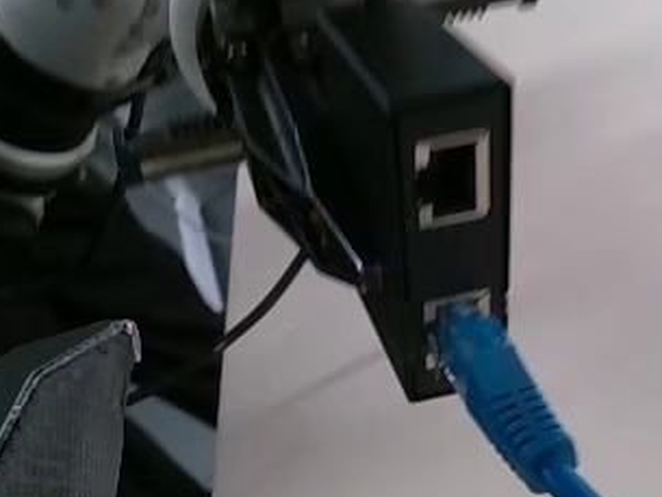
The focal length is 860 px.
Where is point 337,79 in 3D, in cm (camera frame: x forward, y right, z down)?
(14.5, 0.1, -2.8)

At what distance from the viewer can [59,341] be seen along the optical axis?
0.295 ft

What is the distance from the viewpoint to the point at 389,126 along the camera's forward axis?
126 millimetres

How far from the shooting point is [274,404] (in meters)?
0.351

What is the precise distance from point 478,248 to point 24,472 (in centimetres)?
8.5

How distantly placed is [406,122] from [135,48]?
0.180m

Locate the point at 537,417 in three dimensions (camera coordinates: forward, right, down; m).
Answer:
(0.120, 0.029, 0.024)

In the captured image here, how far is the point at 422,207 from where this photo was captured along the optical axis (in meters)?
0.132

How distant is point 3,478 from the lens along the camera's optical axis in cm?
6.6

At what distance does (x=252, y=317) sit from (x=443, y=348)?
0.772ft

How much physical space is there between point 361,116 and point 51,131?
0.202 metres

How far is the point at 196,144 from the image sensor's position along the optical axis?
0.664 feet

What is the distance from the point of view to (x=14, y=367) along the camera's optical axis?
0.266ft

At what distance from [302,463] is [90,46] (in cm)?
16.7

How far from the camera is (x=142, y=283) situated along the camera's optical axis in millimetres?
897

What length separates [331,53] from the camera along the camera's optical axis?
146 mm

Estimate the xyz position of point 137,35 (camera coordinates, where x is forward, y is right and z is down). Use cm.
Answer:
(27.8, -6.1, -6.7)
